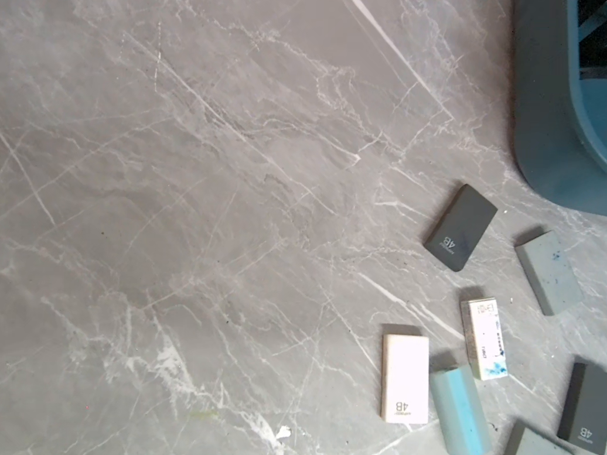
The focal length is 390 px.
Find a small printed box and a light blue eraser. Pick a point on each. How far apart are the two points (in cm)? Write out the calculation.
Small printed box: pixel (477, 311), depth ~ 22.4 cm
Light blue eraser: pixel (454, 382), depth ~ 21.4 cm
Difference across the image ~ 3.9 cm
Depth difference = 22.4 - 21.4 = 1.0 cm
Total distance = sqrt(difference across the image**2 + depth difference**2) = sqrt(3.9**2 + 1.0**2) = 4.0 cm
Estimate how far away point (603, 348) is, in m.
0.248
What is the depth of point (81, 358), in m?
0.198
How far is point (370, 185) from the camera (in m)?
0.237
